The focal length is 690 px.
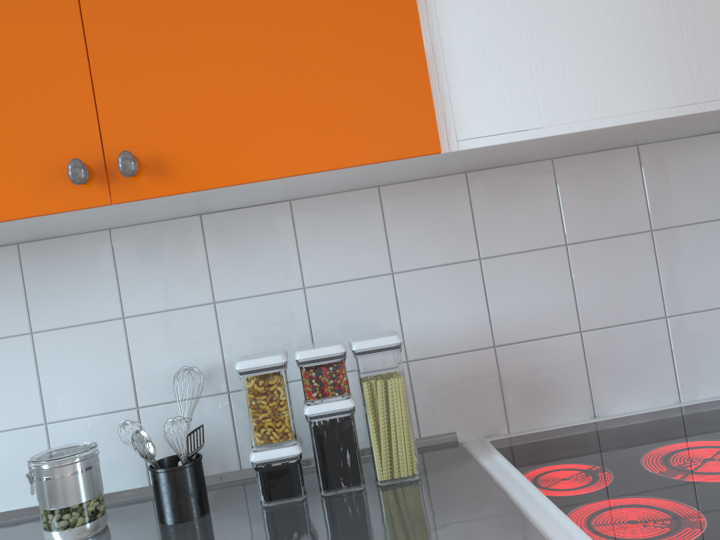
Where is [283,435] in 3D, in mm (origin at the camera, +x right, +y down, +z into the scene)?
(-135, 292, 1218)

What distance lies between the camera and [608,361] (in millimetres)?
1483

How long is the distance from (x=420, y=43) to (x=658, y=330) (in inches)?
32.7

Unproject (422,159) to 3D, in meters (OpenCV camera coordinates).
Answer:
(0.10, -0.18, 1.13)

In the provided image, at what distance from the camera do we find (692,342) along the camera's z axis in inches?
59.0

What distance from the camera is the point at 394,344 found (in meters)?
1.23

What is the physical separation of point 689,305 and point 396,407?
71 cm

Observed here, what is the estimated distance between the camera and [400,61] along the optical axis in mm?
1083

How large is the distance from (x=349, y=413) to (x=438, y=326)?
32 centimetres

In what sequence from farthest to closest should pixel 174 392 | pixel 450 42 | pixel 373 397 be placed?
pixel 174 392
pixel 373 397
pixel 450 42

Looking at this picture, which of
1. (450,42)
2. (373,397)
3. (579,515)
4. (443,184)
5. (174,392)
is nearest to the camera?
(579,515)

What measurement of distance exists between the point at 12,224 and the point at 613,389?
1.20 meters

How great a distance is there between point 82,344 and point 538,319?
945 millimetres

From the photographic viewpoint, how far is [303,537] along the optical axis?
3.47ft

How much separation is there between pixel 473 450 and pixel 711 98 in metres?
0.76

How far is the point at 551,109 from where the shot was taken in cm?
112

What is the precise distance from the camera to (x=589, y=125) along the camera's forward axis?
1.12 m

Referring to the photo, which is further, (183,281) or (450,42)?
(183,281)

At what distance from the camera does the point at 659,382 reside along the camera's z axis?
1.49 metres

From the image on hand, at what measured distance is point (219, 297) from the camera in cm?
141

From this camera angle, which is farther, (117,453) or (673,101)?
(117,453)

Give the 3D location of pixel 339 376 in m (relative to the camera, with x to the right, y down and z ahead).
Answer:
(-0.04, 0.19, 1.23)

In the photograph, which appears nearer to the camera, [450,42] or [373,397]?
[450,42]
